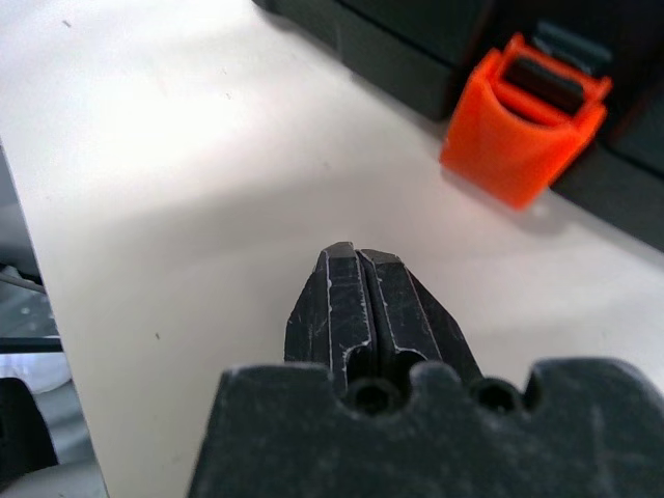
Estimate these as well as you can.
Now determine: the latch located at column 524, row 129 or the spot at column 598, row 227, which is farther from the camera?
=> spot at column 598, row 227
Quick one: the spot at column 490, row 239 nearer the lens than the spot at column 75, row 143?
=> Yes
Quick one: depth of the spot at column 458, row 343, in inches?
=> 2.7
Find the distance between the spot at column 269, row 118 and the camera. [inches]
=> 5.5
